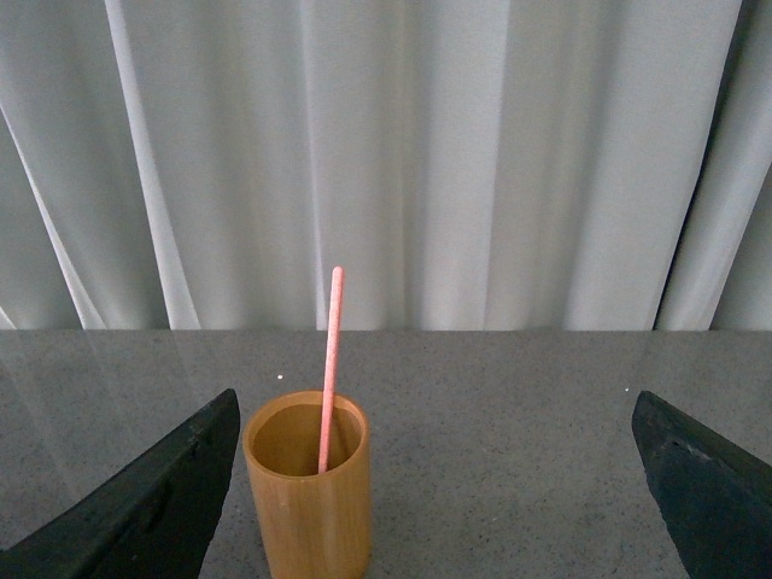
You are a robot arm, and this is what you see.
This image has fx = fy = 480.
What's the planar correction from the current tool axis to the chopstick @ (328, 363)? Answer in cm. The sideways and vertical offset from the gripper's axis to the chopstick @ (328, 363) is 5 centimetres to the left and 13 centimetres down.
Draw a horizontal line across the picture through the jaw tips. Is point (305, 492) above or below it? Point (305, 492) appears below the jaw tips in the picture.
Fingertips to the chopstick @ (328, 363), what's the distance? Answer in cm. The fingertips are 23 centimetres from the chopstick @ (328, 363).
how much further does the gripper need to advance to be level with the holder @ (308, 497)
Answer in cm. 11 centimetres.
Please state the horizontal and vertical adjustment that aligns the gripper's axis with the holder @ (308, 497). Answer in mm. To line the gripper up with the holder @ (308, 497) in its own frame, it should move 54 millimetres to the left and 173 millimetres down.
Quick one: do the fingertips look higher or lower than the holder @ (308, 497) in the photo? The fingertips are higher in the photo.
